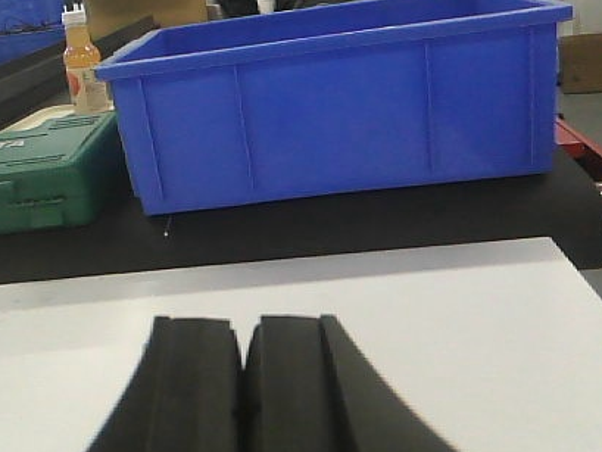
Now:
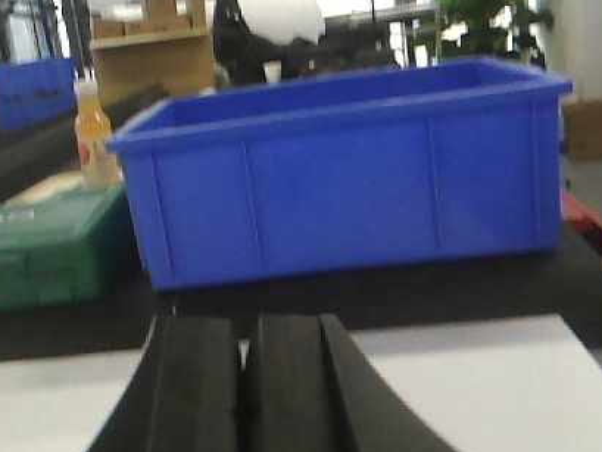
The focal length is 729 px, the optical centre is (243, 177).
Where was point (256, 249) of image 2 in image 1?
[248, 175]
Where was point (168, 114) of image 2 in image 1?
[158, 43]
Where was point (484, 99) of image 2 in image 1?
[481, 20]
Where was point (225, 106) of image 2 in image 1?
[217, 34]
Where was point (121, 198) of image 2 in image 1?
[111, 126]
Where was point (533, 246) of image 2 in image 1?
[526, 171]
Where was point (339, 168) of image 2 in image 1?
[332, 92]
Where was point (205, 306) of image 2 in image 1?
[197, 232]
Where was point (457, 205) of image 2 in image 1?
[450, 129]
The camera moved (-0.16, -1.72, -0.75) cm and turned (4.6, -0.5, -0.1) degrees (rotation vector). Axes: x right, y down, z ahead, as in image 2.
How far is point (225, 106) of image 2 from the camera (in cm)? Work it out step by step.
In image 1: (217, 34)
Lens distortion: small
With the camera's turn undone = (217, 34) rotated by (-4.6, 0.5, 0.1) degrees = (224, 94)
Parallax in y = 94 - 106 = -12 px
Pixels from centre = 94 - 177 = -83 px
Depth = (focal length · move down - pixels from centre · move ahead) / parallax = (729 · (-1.72) - (-83) · (-0.75)) / (-12) = (-1253.88 - 62.25) / (-12) = -1316.13 / (-12) = 109.7 cm
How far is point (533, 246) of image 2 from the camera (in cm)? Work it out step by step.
In image 1: (526, 171)
Lens distortion: small
With the camera's turn undone = (526, 171) rotated by (-4.6, 0.5, 0.1) degrees = (534, 230)
Parallax in y = 230 - 246 = -16 px
Pixels from centre = 230 - 177 = 53 px
Depth = (focal length · move down - pixels from centre · move ahead) / parallax = (729 · (-1.72) - 53 · (-0.75)) / (-16) = (-1253.88 - (-39.75)) / (-16) = -1214.13 / (-16) = 75.9 cm
